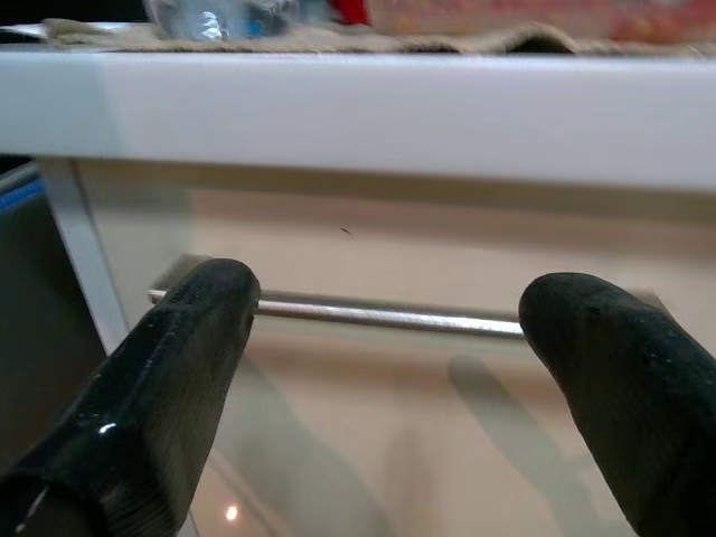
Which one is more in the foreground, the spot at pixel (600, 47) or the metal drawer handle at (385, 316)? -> Going with the spot at pixel (600, 47).
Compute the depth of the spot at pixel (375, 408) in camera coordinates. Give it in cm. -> 23.2 cm or so.
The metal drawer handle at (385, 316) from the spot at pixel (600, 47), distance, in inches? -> roughly 4.6 in
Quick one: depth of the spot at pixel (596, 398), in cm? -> 7.9 cm, roughly.
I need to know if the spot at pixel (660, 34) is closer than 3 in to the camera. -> no
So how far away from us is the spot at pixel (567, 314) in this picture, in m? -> Estimated at 0.088 m.
